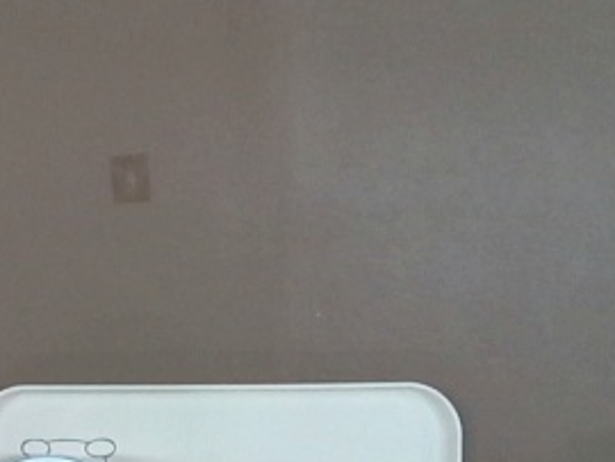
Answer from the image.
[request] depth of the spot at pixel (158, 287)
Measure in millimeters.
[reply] Approximately 547 millimeters.
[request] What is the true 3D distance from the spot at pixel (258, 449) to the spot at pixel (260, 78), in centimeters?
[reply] Straight line: 23.2 centimeters.
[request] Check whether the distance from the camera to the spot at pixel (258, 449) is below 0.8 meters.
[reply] Yes.
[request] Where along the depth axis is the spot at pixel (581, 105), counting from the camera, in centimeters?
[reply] About 60.1 centimeters from the camera.
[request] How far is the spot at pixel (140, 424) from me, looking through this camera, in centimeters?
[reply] Depth: 53.7 centimeters.
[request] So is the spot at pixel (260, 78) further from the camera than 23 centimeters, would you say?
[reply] Yes.
